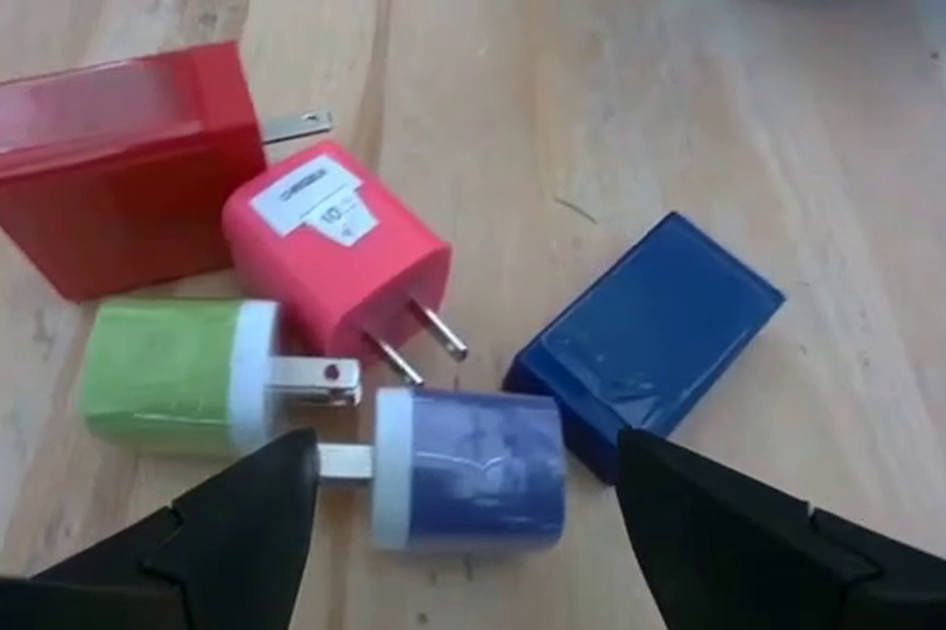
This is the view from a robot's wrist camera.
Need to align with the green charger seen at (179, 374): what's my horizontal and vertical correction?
Correction is 5.1 centimetres left and 1.2 centimetres up.
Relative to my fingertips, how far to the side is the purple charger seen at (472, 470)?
About 0.1 centimetres right.
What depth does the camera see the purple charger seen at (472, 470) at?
Depth: 10.7 centimetres.
